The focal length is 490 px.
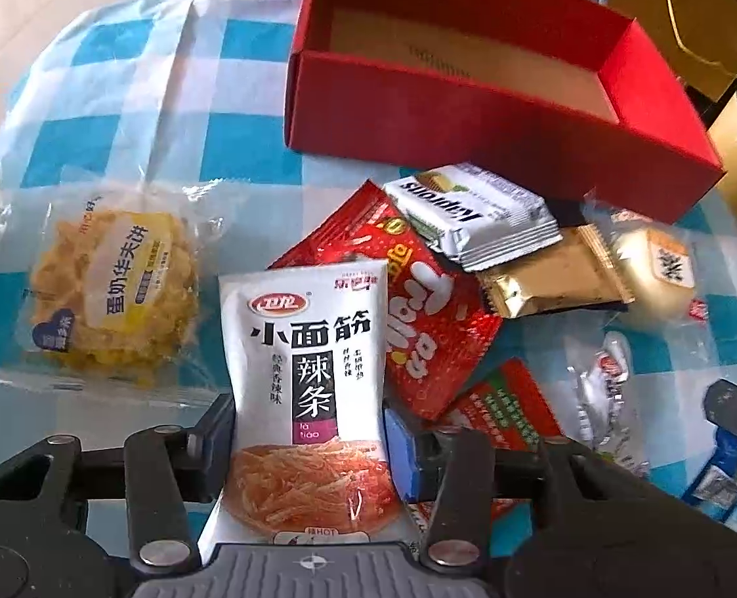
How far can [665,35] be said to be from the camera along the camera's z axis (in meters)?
0.736

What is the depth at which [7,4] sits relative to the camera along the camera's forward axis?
66.6cm

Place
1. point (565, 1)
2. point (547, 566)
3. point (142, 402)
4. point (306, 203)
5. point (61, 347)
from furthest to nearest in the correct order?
point (565, 1) > point (306, 203) > point (142, 402) > point (61, 347) > point (547, 566)

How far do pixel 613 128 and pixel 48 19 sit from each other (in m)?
0.941

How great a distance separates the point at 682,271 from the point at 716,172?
0.287 ft

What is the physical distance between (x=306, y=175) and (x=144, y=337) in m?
0.130

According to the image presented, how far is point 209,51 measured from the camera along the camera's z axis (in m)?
0.294

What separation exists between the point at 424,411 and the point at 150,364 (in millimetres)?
118

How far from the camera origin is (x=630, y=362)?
0.819ft

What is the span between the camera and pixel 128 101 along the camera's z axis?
0.261 m

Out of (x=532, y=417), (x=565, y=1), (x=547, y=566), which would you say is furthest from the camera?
(x=565, y=1)

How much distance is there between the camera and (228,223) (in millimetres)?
238

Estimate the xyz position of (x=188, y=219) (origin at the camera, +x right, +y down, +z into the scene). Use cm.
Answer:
(-9.1, -4.0, 23.5)

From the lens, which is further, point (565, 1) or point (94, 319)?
point (565, 1)

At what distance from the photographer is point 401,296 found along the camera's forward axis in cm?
21.6

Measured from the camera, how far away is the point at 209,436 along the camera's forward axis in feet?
0.346

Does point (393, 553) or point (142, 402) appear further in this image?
point (142, 402)

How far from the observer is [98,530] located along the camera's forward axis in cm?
16.7

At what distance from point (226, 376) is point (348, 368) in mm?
89

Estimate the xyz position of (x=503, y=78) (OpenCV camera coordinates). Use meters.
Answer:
(0.109, -0.170, 0.346)

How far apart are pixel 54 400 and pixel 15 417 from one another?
0.075ft

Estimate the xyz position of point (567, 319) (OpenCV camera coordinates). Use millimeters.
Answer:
(108, 11, 251)

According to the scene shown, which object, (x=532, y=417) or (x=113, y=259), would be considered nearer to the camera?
(x=113, y=259)
